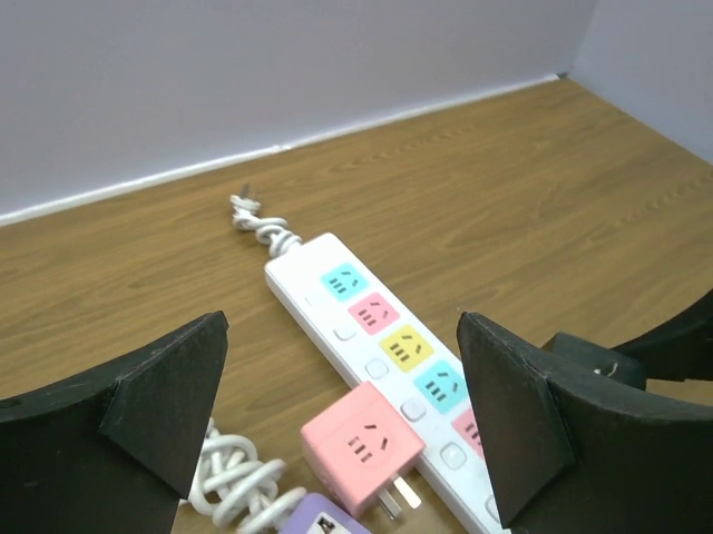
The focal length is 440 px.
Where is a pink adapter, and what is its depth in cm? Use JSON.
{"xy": [360, 445], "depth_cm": 27.2}
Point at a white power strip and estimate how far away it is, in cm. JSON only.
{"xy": [370, 336], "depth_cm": 35.8}
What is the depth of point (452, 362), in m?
0.35
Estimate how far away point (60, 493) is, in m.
0.07
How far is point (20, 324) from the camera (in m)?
0.38
